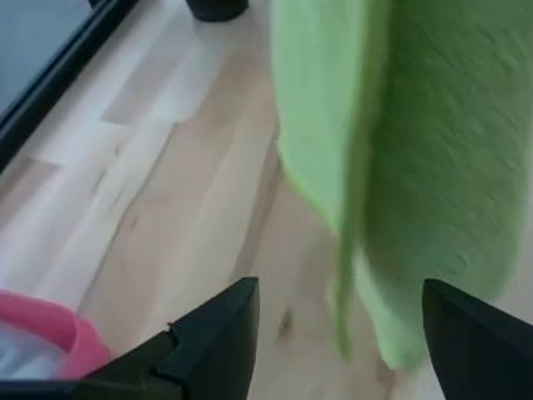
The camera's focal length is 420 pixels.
wrist image vertical delta from the tool axis to the green towel at pixel (430, 153) - 3 centimeters up
the green towel at pixel (430, 153) side-to-side offset from the jaws - 3 centimeters to the right
the green towel at pixel (430, 153) distance to camera - 13 centimeters
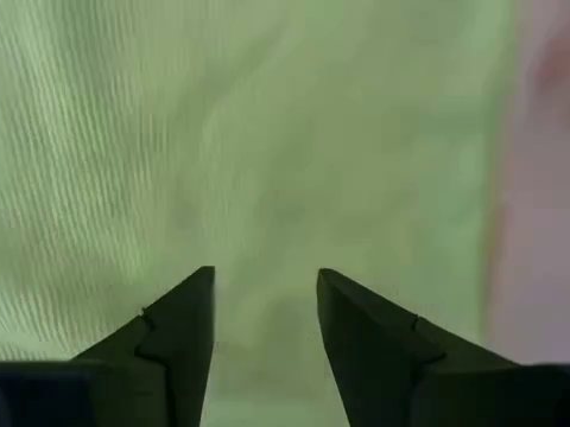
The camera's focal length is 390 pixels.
wrist image vertical delta from the tool axis to the cloth at pixel (146, 141) - 4 centimeters up
the cloth at pixel (146, 141) side-to-side offset from the jaws - 4 centimeters to the left
the cloth at pixel (146, 141) distance to camera - 12 centimeters
